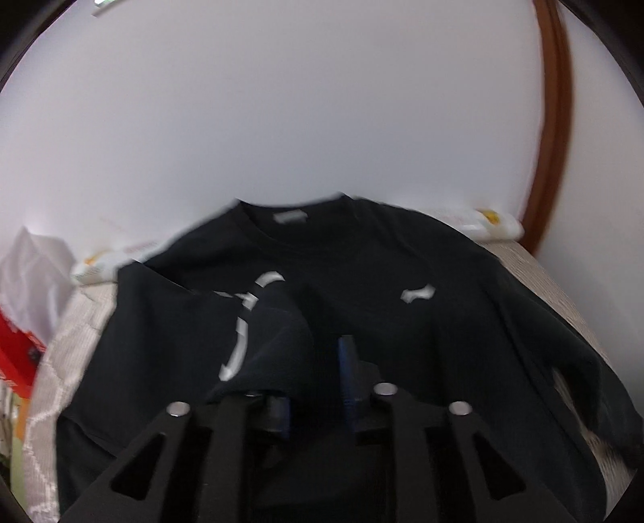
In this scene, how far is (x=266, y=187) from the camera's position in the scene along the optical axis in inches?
12.94

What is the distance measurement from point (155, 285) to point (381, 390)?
294mm

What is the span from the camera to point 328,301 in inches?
10.47

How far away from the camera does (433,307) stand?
0.832 feet

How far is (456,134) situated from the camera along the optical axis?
308mm

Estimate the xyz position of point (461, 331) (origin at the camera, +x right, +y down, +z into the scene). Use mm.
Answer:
(152, 58, 226)

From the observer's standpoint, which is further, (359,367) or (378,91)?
(378,91)

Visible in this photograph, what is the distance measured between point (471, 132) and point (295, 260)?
14.46 inches

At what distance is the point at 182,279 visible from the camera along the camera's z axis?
0.915 ft

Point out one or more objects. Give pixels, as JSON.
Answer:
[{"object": "red box", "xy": [16, 350]}]

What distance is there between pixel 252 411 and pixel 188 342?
0.605 feet

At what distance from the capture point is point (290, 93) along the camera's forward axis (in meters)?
0.253

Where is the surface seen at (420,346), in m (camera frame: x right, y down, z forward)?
(0.098, 0.068, 0.217)

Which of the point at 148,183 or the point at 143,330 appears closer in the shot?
the point at 143,330

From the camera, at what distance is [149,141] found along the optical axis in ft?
0.814

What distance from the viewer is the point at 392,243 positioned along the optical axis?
325 millimetres

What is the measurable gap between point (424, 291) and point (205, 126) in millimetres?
353

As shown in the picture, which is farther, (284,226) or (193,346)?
(284,226)
